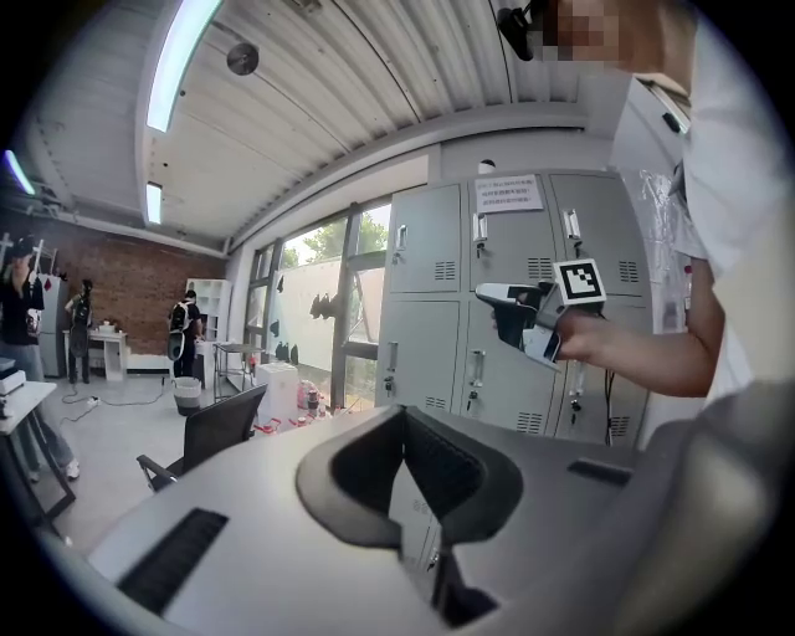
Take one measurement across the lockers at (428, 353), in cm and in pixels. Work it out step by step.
Physical size: about 26.6 cm
Edge pixels: (380, 348), (456, 356)
Size in the image = sqrt((456 - 380)^2 + (356 - 348)^2) = 76 px
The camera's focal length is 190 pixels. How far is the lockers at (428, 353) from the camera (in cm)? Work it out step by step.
Depth = focal length * physical size / size in the image = 190 * 26.6 / 76 = 66.5 cm
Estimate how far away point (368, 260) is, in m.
1.681
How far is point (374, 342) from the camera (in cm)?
161.2
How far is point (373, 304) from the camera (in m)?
1.664
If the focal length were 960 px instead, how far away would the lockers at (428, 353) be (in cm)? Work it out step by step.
Depth = focal length * physical size / size in the image = 960 * 26.6 / 76 = 336.0 cm
